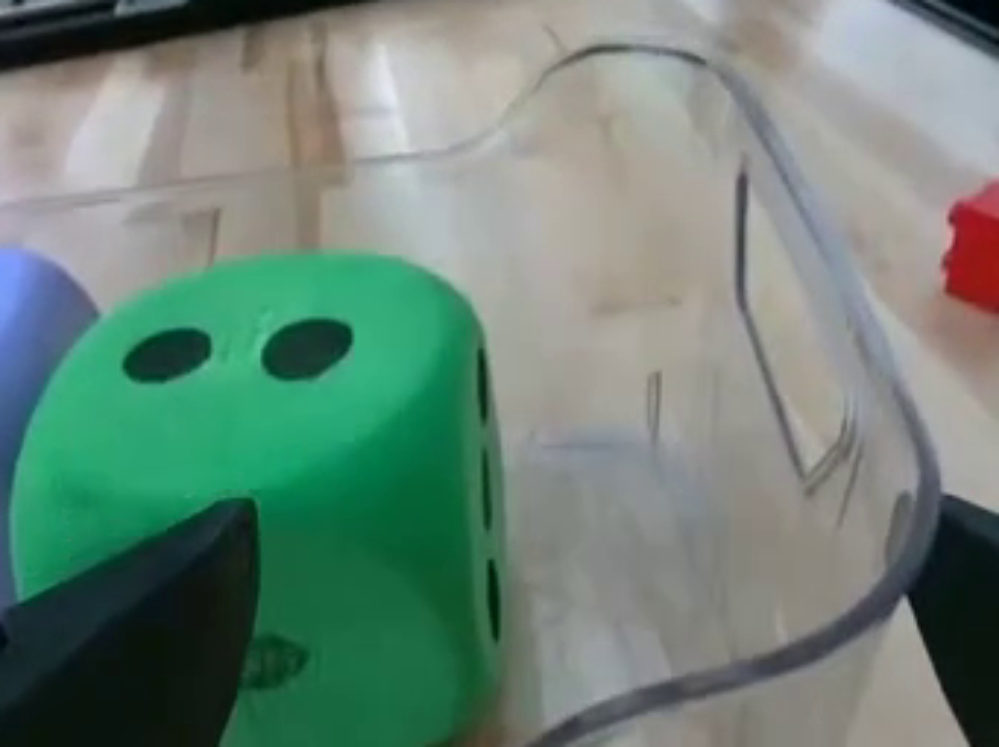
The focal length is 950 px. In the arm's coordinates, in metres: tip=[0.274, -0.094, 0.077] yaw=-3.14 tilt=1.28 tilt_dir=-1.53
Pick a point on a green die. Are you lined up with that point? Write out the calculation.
Green die: pixel (276, 385)
Spot straight below the gripper: below the picture
Error right in the picture ≈ -0.049 m
Error up in the picture ≈ 0.048 m
Picture right, in the arm's axes = (cos(yaw), sin(yaw)) = (cos(-3.14), sin(-3.14)) = (-1.000, -0.002)
Picture up, in the arm's axes = (-sin(yaw), cos(yaw)) = (0.002, -1.000)
Move = error right × picture right + error up × picture up = -0.049 × (-1.000, -0.002) + 0.048 × (0.002, -1.000) = (0.049, -0.048) m
Goal = tip + move = (0.274, -0.094) + (0.049, -0.048) = (0.323, -0.142) m
Length of the move = √(0.049² + (-0.048)²) = 0.069 m
Lined up (within 0.02 m)? 0.069 ≥ 0.02, so no
